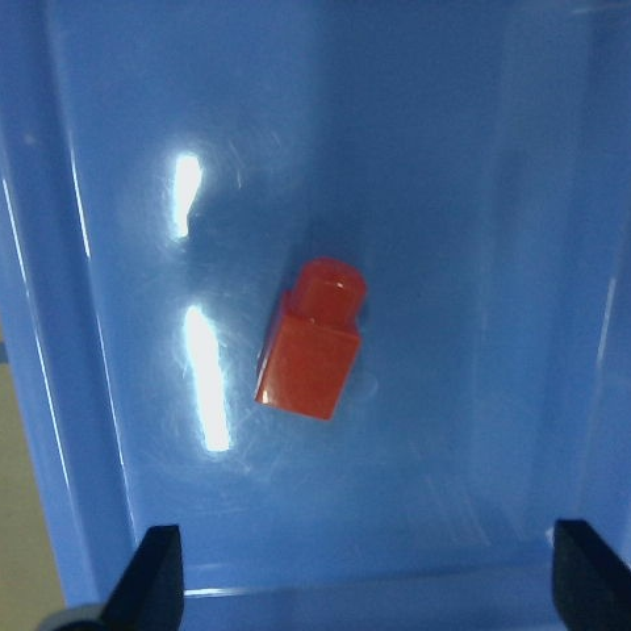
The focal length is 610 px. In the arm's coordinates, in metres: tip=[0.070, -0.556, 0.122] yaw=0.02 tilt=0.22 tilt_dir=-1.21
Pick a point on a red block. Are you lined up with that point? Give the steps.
Red block: pixel (314, 338)
Spot straight below the gripper: (336, 414)
Gap right in the picture ≈ -0.007 m
Gap up in the picture ≈ 0.030 m
Picture right, in the arm's axes = (cos(yaw), sin(yaw)) = (cos(0.02), sin(0.02)) = (1.000, 0.020)
Picture up, in the arm's axes = (-sin(yaw), cos(yaw)) = (-0.020, 1.000)
Move = gap right × picture right + gap up × picture up = -0.007 × (1.000, 0.020) + 0.030 × (-0.020, 1.000) = (-0.008, 0.030) m
Goal = tip + move = (0.070, -0.556) + (-0.008, 0.030) = (0.062, -0.526) m
Length of the move = √((-0.008)² + 0.030²) = 0.031 m
Lined up (within 0.02 m)? 0.031 ≥ 0.02, so no
